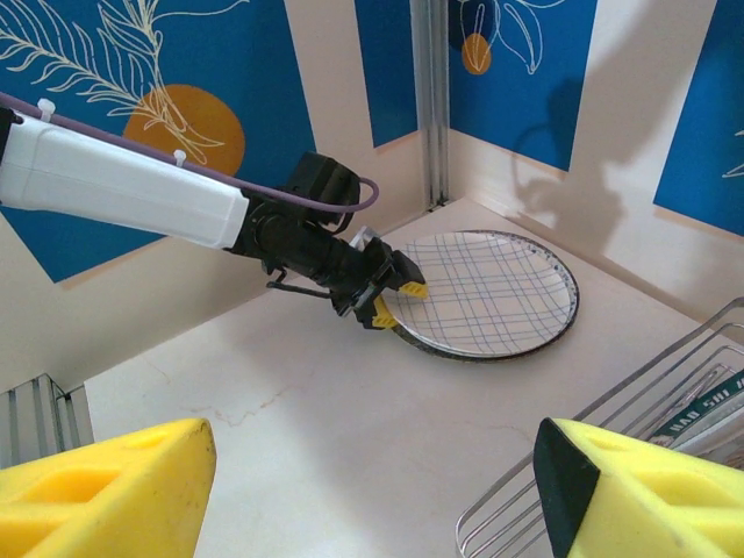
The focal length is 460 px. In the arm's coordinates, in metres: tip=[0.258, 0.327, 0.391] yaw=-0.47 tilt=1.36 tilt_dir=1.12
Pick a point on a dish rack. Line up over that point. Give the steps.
Dish rack: pixel (502, 526)
Going straight down, the gripper lands: below the image
Offset right in the image ~ 0.080 m
Offset up in the image ~ 0.134 m
Image right, in the arm's axes = (cos(yaw), sin(yaw)) = (cos(-0.47), sin(-0.47)) = (0.892, -0.453)
Image up, in the arm's axes = (-sin(yaw), cos(yaw)) = (0.453, 0.892)
Move = offset right * image right + offset up * image up = 0.080 * (0.892, -0.453) + 0.134 * (0.453, 0.892) = (0.132, 0.083) m
Goal = tip + move = (0.258, 0.327) + (0.132, 0.083) = (0.390, 0.410) m
Length of the move = sqrt(0.132**2 + 0.083**2) = 0.156 m
Lined up before moving (within 0.02 m)? 0.156 >= 0.02, so no
